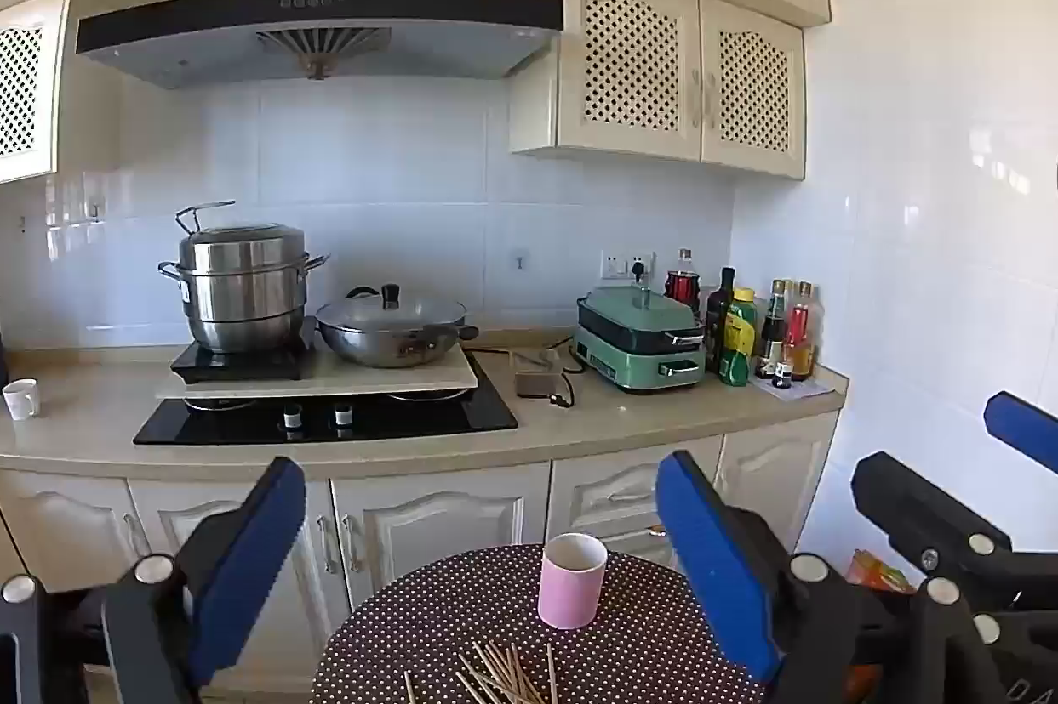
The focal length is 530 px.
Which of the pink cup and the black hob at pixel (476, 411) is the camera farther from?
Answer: the black hob
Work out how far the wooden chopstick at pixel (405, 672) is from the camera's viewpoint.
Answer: 51.9 cm
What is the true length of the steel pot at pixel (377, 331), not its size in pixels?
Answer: 31.8 cm
